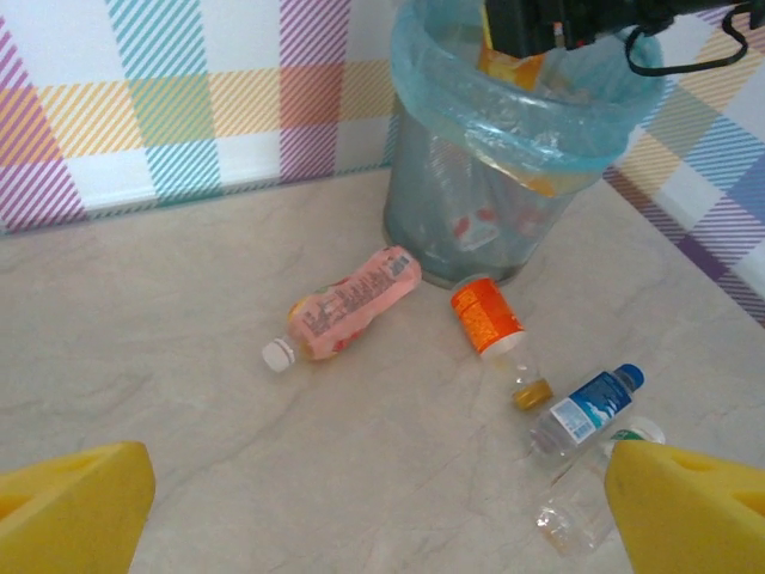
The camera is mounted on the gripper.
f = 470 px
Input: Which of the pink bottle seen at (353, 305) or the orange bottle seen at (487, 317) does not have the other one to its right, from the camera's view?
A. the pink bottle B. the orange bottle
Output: B
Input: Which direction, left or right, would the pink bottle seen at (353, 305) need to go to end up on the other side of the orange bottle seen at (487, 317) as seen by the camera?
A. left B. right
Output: B
